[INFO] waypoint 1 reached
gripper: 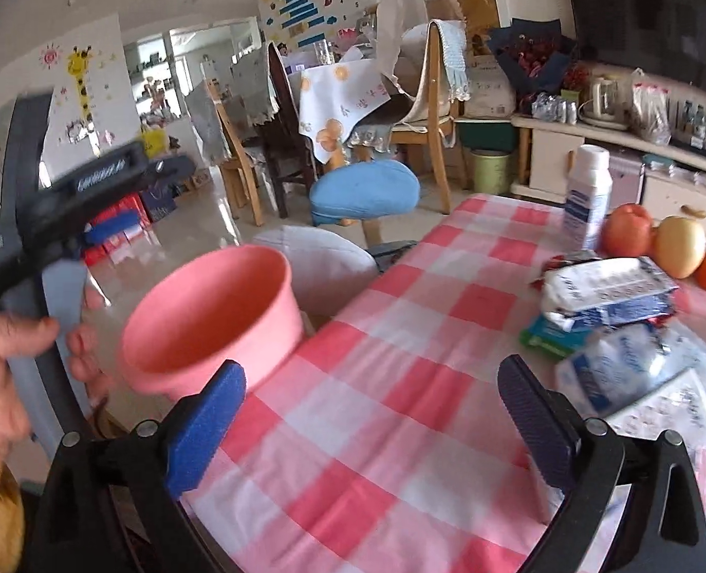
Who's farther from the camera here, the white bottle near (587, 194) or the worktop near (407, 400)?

white bottle

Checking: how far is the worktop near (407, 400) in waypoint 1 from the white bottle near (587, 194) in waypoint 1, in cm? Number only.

29.5

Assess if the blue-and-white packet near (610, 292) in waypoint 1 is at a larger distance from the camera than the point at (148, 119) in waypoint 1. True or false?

False.

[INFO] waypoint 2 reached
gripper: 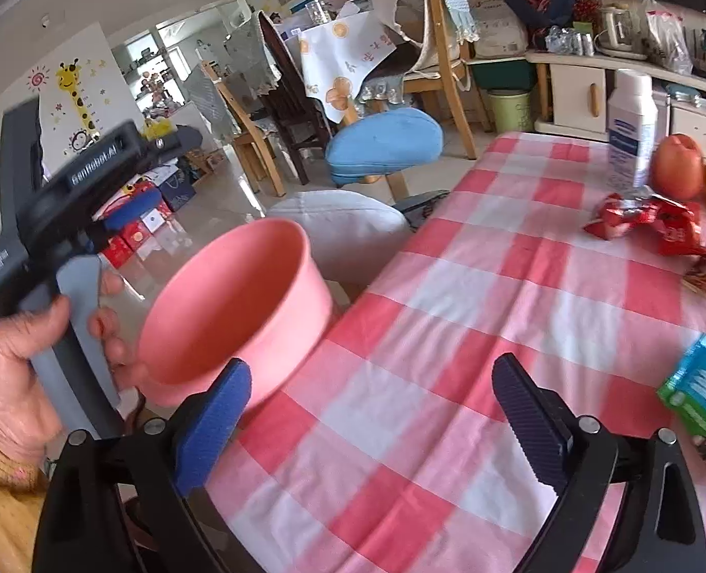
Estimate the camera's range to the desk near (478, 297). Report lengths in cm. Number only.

23.1

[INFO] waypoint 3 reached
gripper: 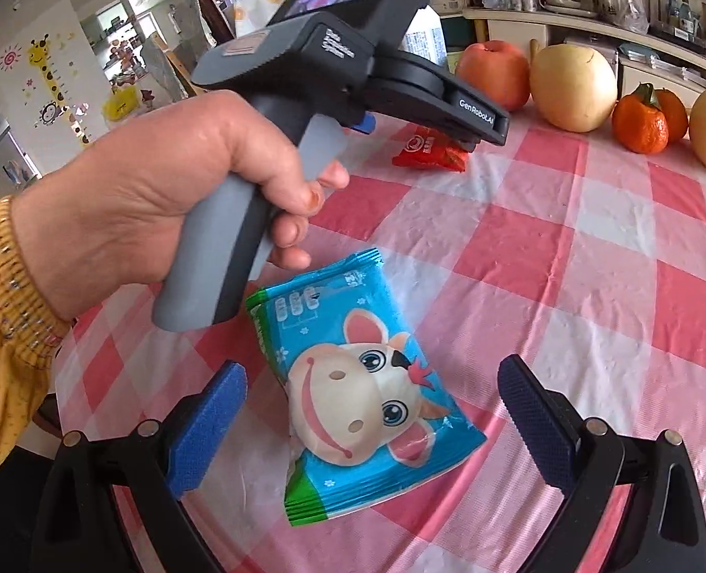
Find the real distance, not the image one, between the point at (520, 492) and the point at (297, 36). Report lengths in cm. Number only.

17.0

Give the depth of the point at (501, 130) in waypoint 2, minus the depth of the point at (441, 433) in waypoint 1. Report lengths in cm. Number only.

108.4

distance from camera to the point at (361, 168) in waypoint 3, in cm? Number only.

23.6

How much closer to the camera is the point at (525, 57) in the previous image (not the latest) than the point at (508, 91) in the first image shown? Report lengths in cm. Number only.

23.3

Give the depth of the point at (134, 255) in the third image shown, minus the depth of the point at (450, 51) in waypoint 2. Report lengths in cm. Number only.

-89.1

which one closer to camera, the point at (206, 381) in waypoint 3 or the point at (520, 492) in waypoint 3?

point at (520, 492) in waypoint 3

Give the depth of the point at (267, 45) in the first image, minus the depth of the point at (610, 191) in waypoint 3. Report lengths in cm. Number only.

80.9

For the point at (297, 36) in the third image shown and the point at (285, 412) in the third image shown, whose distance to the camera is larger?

point at (285, 412) in the third image shown

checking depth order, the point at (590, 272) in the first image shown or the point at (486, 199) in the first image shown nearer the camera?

point at (590, 272) in the first image shown

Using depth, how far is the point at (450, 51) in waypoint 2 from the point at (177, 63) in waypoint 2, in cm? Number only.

428.8

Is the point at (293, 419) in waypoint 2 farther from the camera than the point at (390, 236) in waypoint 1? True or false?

False.

